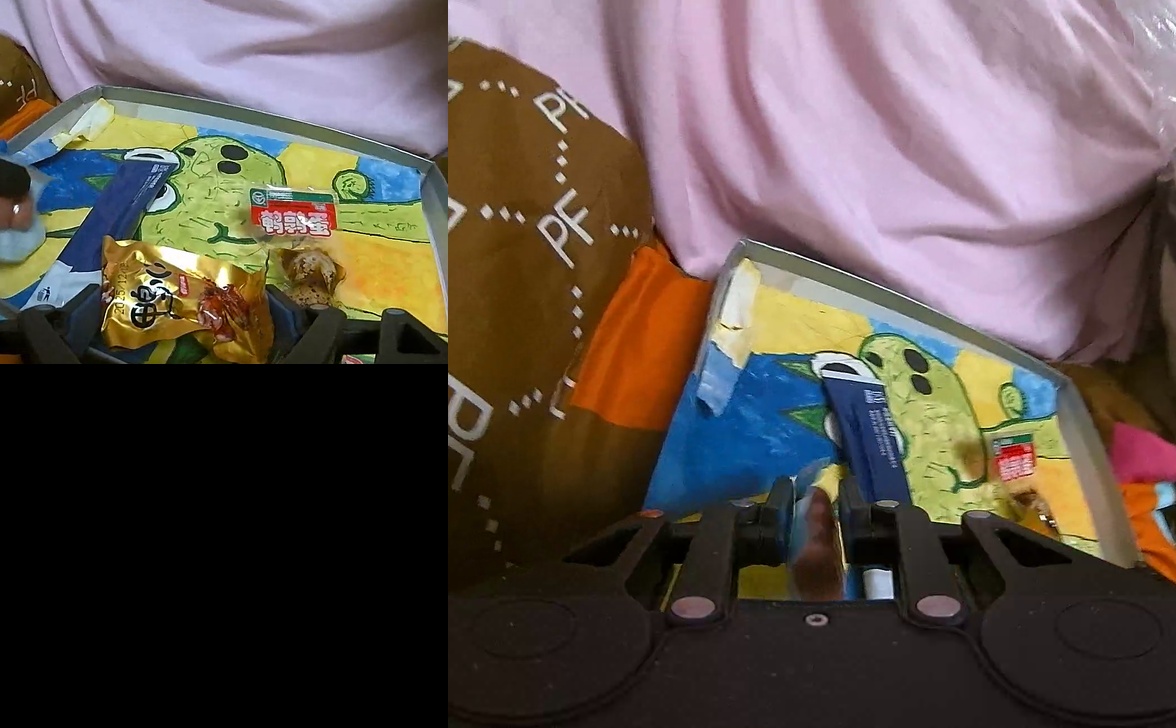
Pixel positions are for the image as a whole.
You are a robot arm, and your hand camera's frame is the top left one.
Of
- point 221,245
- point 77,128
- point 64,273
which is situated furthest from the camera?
point 77,128

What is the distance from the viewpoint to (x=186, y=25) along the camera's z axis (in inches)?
13.27

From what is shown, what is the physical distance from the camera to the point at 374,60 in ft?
1.132

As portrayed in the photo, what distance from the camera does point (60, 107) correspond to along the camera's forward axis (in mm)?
295

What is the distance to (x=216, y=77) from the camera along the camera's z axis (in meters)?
0.337

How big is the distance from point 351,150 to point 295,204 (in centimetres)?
12.2

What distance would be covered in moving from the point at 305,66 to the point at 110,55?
0.204 meters

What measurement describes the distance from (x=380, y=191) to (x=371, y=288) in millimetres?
109

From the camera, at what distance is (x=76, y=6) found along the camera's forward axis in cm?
33.3

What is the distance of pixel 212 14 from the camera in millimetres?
336

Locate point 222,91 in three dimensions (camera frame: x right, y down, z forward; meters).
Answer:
(-0.001, -0.088, 0.336)

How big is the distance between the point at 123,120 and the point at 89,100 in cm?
4.2

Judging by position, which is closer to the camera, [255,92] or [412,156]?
[412,156]

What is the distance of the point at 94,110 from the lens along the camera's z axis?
0.332 metres

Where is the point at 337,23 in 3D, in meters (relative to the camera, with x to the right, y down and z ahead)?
(0.120, -0.163, 0.320)

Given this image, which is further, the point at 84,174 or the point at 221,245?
the point at 84,174

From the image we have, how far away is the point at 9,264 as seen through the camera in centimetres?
17.7
